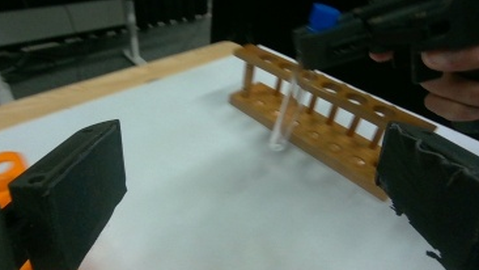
how far away is the wooden tube rack at 347,151 from the camera in this shot
Measure in cm. Roughly is fine. Don't use digits. thirty-four centimetres
The blue cap at 325,15 — depth? Measure in cm. Roughly is fine. Don't use digits. eighteen centimetres
